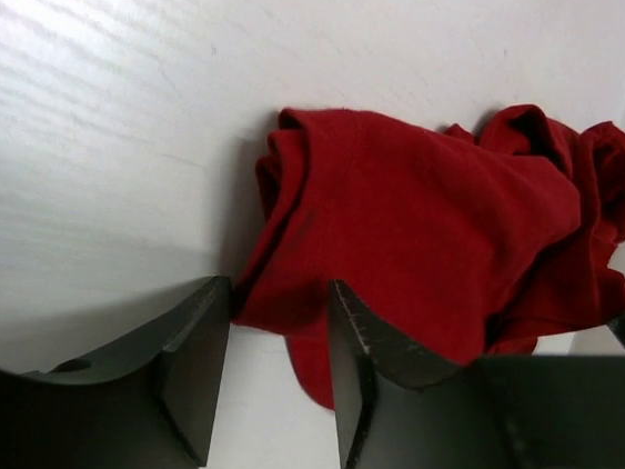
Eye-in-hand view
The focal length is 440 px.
how much deeper in the frame is the spot at pixel <269, 242> than the spot at pixel <201, 450>
[millimetres]
Answer: ~46mm
Please compute the straight-line distance between the spot at pixel <202, 131> and the spot at pixel <340, 332>. [millimetres]
Answer: ~75mm
What's the range from the camera to the spot at pixel <342, 23>, in millimetres?
Answer: ~163mm
Which lies at the greater depth: the spot at pixel <29, 465> or the spot at pixel <416, 333>?
Answer: the spot at pixel <416, 333>
Which one is deeper in the image, the spot at pixel <202, 131> or the spot at pixel <340, 332>?
Answer: the spot at pixel <202, 131>
Measure the spot at pixel <29, 465> to the spot at pixel <416, 333>, straight line. [millimetres]
Answer: ~207mm
Taking depth into account, what's the distance between the spot at pixel <201, 450> and the spot at pixel <269, 242>, in millimetres?
Answer: ~69mm
